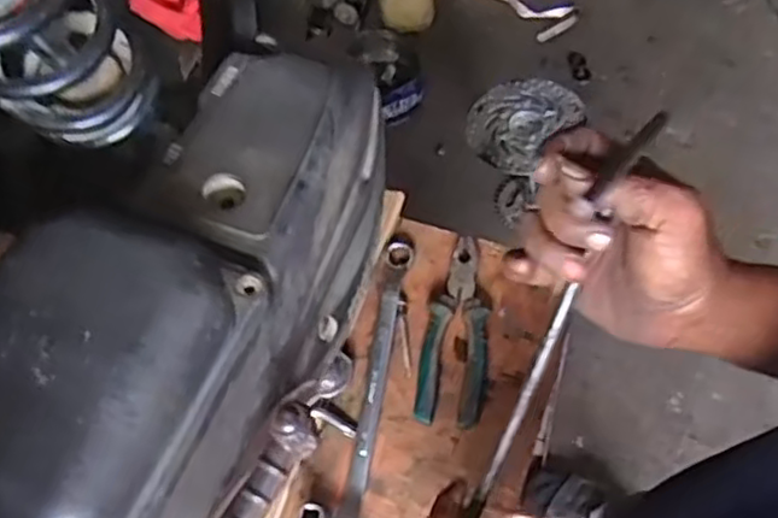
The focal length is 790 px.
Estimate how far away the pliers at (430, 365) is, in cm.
69.4
